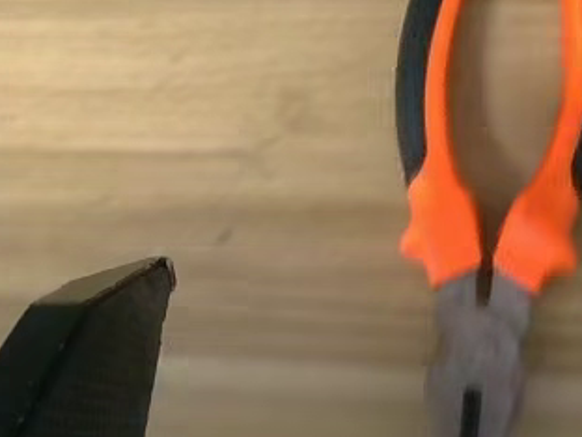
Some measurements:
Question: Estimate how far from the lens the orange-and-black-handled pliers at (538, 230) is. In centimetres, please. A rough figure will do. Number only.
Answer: 17

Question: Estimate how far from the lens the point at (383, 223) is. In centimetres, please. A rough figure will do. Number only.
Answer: 20

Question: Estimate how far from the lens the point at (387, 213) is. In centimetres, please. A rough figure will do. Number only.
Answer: 20

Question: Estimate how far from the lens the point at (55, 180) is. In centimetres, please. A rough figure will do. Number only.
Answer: 22

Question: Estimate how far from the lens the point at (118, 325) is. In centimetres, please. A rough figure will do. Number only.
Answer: 9

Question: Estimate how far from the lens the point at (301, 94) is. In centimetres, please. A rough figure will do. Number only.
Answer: 21

